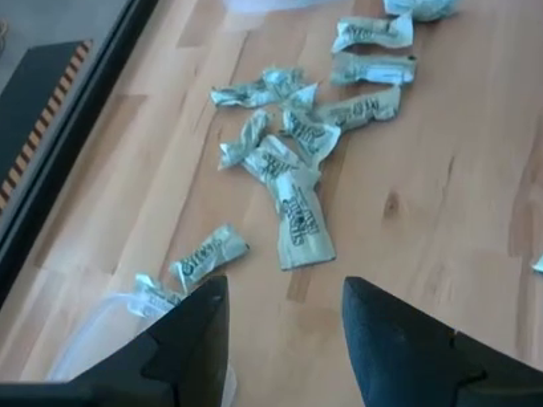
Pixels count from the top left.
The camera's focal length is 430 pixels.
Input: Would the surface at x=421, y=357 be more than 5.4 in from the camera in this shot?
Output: nope
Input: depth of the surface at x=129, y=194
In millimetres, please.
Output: 332 mm
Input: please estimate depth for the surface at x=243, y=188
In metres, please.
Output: 0.296 m
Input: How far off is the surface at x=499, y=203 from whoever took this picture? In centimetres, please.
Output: 23.3 cm
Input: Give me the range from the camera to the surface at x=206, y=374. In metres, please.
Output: 0.074 m
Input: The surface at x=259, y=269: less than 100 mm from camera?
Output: nope
